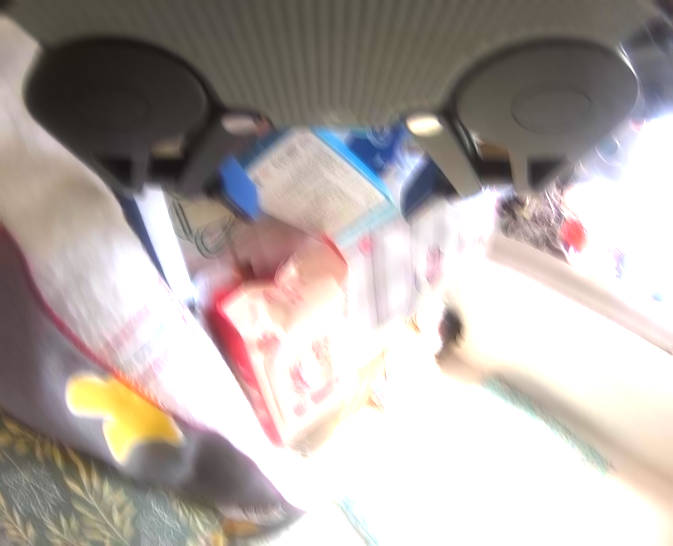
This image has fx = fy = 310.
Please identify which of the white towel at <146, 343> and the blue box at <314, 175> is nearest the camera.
the white towel
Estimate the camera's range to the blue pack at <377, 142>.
~22.9 centimeters
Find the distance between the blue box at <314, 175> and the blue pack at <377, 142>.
~6.5 centimeters
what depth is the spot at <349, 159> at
~20.0 centimeters
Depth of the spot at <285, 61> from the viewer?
~4.2 centimeters
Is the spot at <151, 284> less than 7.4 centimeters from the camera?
no
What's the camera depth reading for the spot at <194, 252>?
~21.5 centimeters
